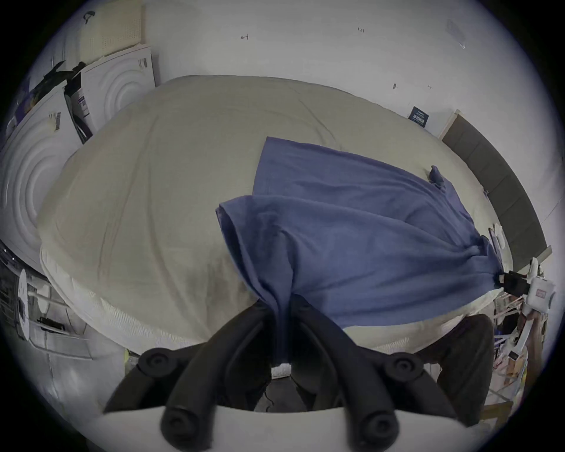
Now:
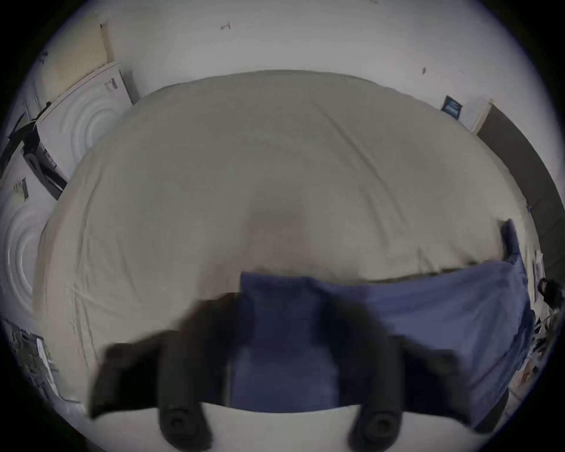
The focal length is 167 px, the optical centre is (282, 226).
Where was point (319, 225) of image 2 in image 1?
[301, 134]
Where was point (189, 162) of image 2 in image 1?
[239, 112]
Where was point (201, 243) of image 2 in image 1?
[252, 133]
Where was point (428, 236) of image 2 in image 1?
[357, 148]
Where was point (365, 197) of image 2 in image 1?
[323, 131]
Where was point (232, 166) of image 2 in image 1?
[263, 116]
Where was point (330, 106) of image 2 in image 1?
[314, 101]
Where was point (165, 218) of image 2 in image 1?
[230, 127]
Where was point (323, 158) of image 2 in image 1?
[305, 118]
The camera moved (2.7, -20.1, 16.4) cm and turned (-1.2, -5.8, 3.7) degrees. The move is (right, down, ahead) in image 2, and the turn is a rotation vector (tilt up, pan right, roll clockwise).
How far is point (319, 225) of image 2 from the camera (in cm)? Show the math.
Same point in image 1: (301, 134)
Lens distortion: too large to triangulate
Estimated depth ≈ 14.0 cm
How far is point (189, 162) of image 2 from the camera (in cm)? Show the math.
Same point in image 1: (239, 112)
Lens distortion: too large to triangulate
Estimated depth ≈ 18.3 cm
